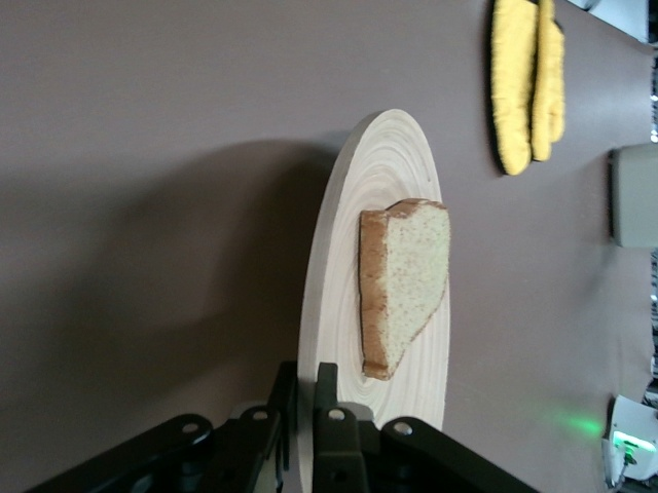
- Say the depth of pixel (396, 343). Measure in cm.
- Approx. 21.5 centimeters.
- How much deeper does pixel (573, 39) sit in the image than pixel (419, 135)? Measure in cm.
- Approx. 48.9 centimeters.
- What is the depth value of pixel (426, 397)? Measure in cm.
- Approx. 27.6 centimeters.
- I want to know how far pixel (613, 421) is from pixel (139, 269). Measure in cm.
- Approx. 122.2 centimeters.
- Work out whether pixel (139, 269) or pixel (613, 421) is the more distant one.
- Pixel (613, 421).
